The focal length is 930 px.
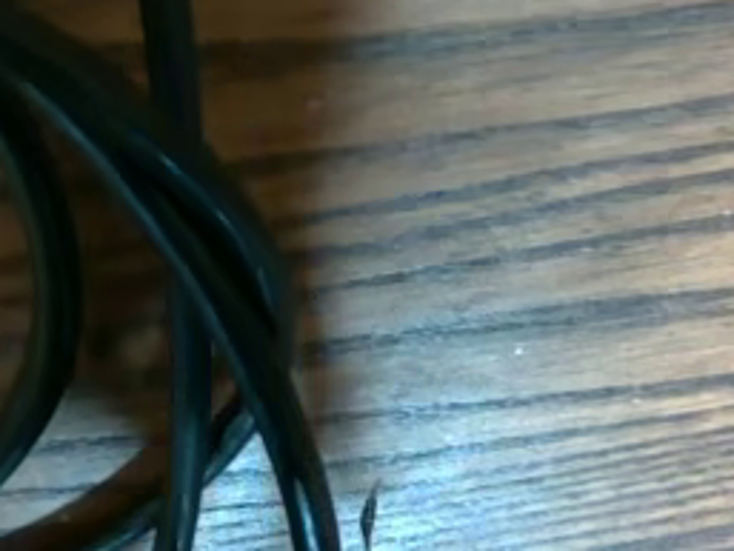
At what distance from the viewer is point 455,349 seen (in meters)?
0.103

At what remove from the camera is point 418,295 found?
0.100 m

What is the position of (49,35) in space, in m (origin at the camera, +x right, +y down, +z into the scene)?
(-0.028, -0.021, 0.080)

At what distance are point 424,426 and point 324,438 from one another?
1.1cm

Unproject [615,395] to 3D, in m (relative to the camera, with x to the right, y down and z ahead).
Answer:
(0.028, 0.014, 0.108)

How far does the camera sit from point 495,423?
10.7 centimetres

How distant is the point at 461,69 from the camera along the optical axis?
91 millimetres

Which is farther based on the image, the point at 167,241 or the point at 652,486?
the point at 652,486

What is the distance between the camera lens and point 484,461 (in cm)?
10.9

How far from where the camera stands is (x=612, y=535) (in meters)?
0.116

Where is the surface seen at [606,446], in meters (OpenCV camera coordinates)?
(0.028, 0.020, 0.111)

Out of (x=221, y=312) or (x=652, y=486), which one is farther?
(x=652, y=486)

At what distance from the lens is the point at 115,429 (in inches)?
3.95

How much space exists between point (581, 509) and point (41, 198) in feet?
0.238

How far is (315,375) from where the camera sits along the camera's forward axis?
0.101m

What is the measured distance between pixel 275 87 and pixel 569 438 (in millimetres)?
53

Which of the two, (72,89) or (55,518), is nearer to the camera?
(72,89)

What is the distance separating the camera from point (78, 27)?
0.084 meters
